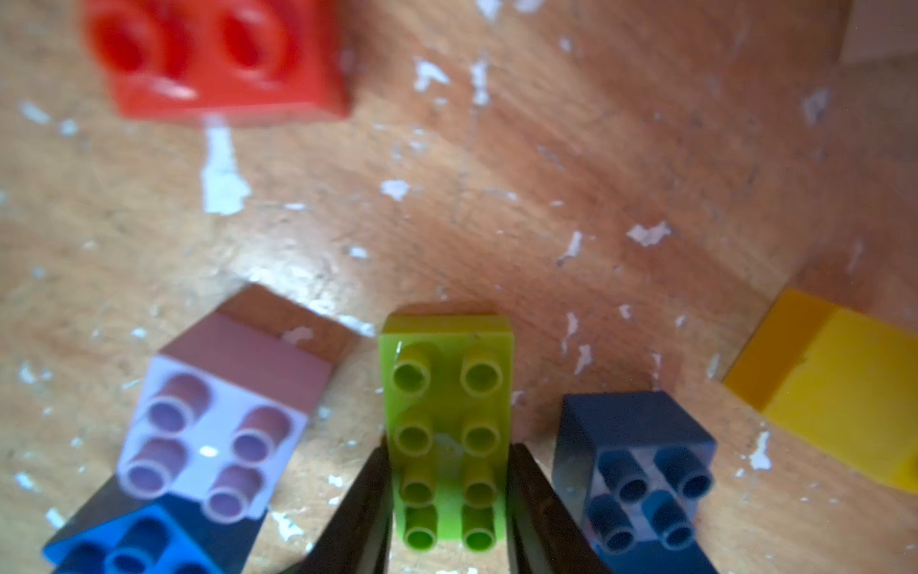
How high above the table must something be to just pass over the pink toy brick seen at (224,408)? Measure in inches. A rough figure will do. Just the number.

1

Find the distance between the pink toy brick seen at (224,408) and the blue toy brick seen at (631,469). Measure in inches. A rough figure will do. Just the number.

4

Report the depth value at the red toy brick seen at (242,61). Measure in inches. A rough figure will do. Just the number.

2

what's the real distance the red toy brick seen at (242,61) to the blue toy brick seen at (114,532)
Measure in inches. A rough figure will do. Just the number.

4

